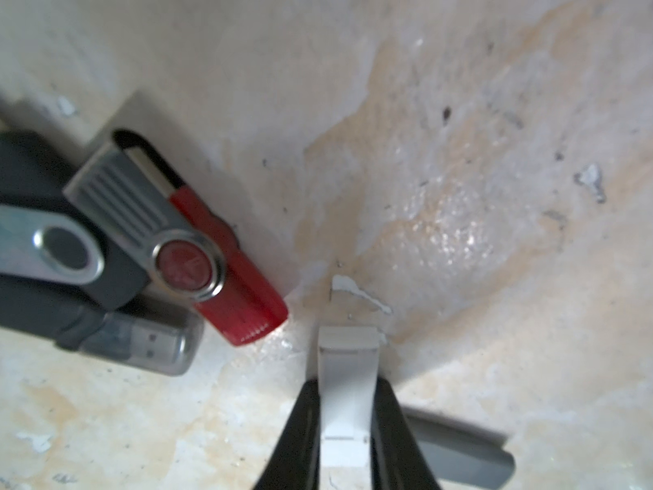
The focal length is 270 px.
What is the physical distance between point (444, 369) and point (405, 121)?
0.075 metres

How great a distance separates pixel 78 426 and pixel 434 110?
158mm

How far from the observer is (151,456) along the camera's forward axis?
115 millimetres

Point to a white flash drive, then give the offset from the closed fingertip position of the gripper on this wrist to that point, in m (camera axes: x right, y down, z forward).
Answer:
(347,360), offset (0.003, -0.018, -0.017)

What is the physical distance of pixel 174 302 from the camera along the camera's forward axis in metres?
0.082

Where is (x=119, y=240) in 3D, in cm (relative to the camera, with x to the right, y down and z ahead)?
(-4.7, -0.1, 6.3)

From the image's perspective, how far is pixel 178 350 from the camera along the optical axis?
0.080 m

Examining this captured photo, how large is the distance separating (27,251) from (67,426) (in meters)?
0.082

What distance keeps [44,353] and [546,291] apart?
15.9cm

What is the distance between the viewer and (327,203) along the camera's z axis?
7.0 centimetres

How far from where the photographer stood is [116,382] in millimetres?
98

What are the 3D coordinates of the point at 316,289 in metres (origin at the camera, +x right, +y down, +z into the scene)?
(-0.003, 0.012, 0.080)

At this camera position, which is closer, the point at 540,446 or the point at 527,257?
the point at 527,257

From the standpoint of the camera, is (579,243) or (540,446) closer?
(579,243)

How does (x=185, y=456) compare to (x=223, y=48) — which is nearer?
(x=223, y=48)

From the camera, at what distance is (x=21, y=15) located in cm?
5.5

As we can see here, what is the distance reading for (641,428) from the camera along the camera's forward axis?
0.335 ft

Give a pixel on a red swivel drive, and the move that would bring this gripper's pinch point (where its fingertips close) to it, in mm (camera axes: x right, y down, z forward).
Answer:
(205,250), offset (-31, -48, -32)

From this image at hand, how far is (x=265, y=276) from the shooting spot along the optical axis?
79 millimetres
